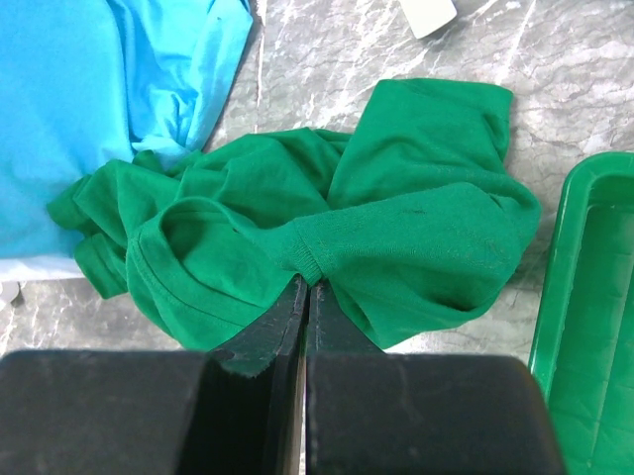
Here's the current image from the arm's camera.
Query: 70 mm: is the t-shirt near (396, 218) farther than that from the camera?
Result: Yes.
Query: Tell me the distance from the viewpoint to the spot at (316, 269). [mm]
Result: Along the camera's viewing axis, the spot at (316, 269) is 137 mm out.
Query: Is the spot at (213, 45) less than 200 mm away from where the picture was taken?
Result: No.
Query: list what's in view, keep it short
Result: green garment, blue fabric, green bin, marbled surface, white objects at the edges, black gripper
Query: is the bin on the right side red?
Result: No, the bin on the right is green.
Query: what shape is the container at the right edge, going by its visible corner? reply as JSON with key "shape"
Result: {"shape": "rectangular with rounded corners"}
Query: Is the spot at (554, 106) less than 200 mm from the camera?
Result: No.
